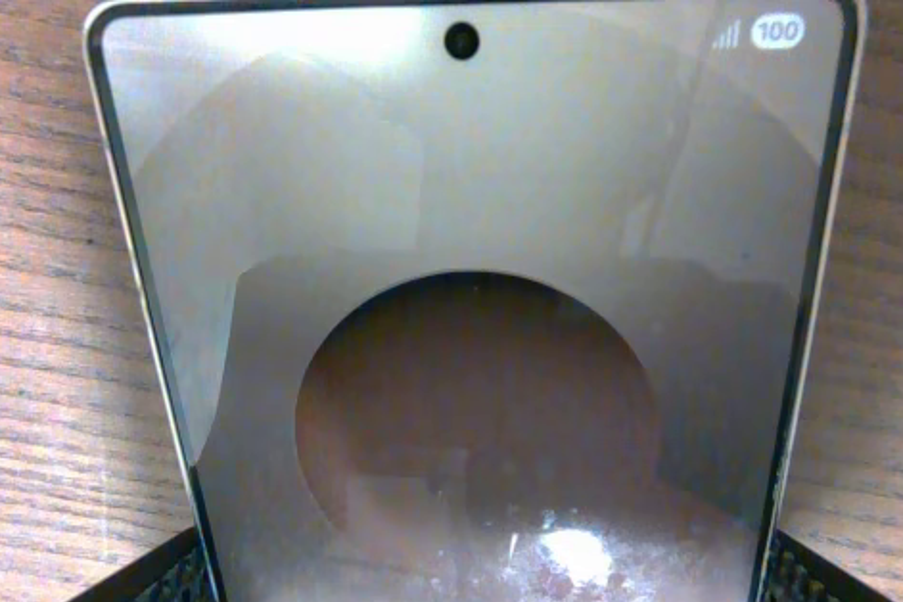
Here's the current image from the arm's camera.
How long is a straight line from the fingertips to the phone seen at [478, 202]? [cm] Digits only.
5.6
